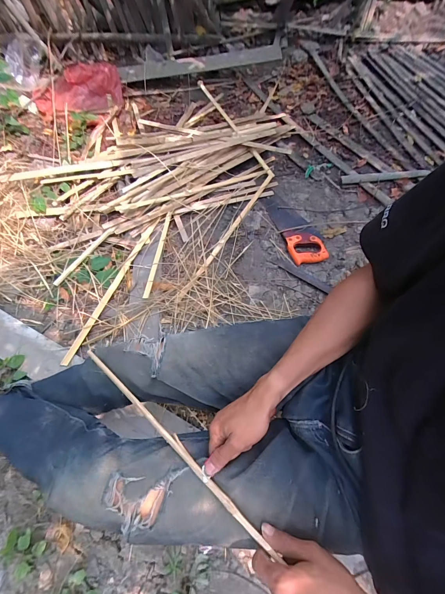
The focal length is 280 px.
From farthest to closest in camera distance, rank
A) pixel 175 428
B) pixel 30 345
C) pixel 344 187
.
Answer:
pixel 344 187
pixel 30 345
pixel 175 428

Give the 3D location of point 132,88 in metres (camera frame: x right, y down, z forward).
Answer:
(-0.407, -0.940, 1.281)

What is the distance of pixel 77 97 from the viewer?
1.21 meters

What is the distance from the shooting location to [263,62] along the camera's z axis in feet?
4.35

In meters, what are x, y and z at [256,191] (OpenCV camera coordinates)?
(0.125, -0.390, 1.050)

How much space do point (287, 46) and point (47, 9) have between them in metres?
1.08

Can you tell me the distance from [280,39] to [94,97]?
3.045ft

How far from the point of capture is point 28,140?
117.1cm

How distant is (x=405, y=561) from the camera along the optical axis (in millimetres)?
321

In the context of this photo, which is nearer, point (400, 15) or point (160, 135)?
point (160, 135)

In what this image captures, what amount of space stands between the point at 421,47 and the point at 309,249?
58.24 inches

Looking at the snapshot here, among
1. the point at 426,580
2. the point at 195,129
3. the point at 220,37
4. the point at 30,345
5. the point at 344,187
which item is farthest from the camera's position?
the point at 220,37

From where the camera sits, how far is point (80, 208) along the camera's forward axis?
1008 millimetres

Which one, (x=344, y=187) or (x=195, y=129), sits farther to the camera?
(x=195, y=129)

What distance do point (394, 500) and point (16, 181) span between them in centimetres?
131.9

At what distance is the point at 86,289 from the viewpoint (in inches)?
35.58

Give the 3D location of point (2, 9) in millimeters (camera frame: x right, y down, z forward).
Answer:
(-901, -1175, 1161)

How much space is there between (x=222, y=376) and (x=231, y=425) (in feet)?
0.36

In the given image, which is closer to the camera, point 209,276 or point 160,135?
point 209,276

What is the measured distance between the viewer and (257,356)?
49.9cm

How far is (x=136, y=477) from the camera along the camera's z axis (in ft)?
1.33

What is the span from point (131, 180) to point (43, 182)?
315 mm

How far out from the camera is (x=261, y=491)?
0.40 m
